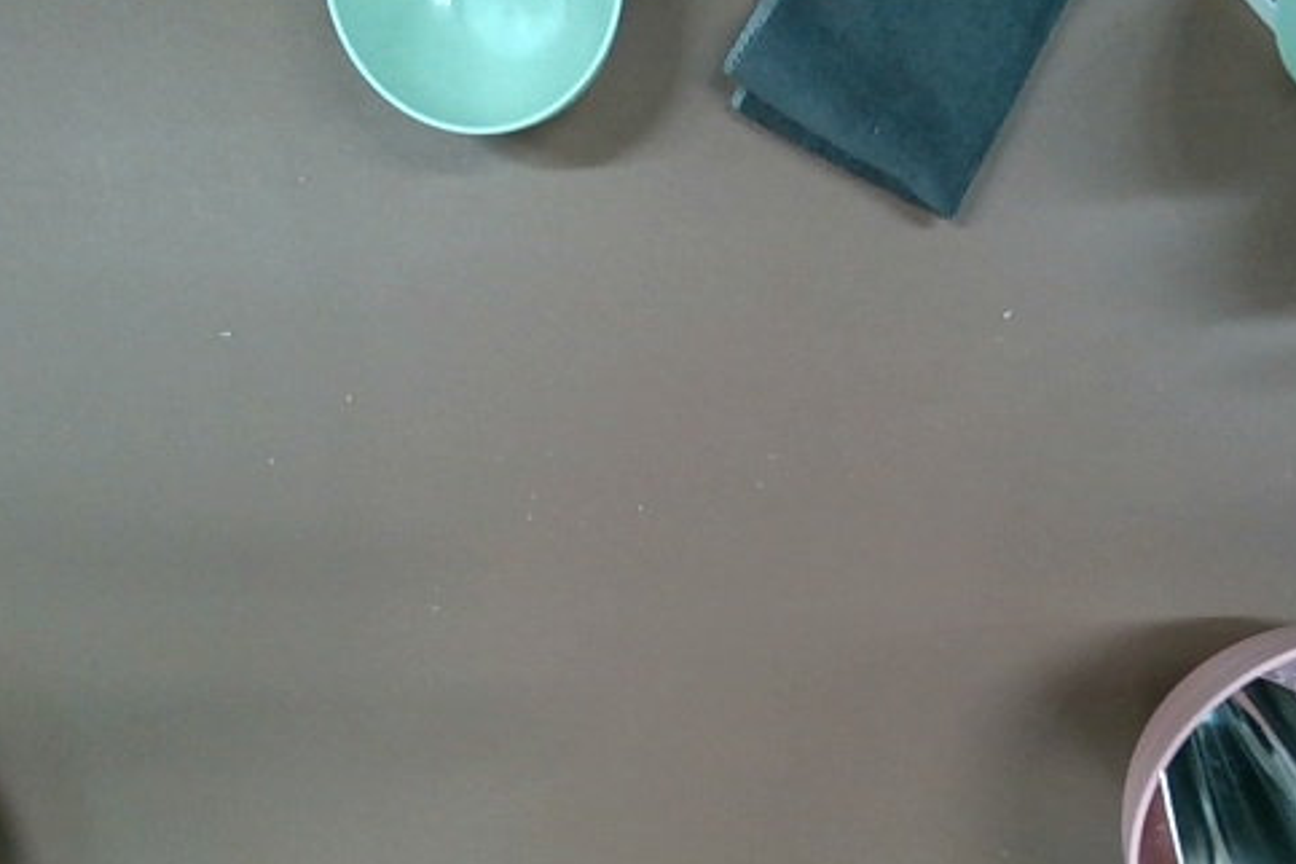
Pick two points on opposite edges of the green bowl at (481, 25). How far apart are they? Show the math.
Actual span ≈ 11.2 cm
Edges: (336, 26), (615, 26)
Span in pixels = 615 − 336 = 279 px
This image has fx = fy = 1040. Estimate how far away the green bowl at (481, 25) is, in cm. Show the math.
Distance from the camera = focal length × actual span ÷ span in pixels = 1040 × 11.2 ÷ 279 = 41.7 cm
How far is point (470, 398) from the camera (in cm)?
49.9
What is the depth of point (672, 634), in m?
0.52
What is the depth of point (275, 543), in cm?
52.3
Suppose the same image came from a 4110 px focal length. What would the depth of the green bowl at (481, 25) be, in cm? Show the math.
Distance from the camera = focal length × actual span ÷ span in pixels = 4110 × 11.2 ÷ 279 = 165.0 cm
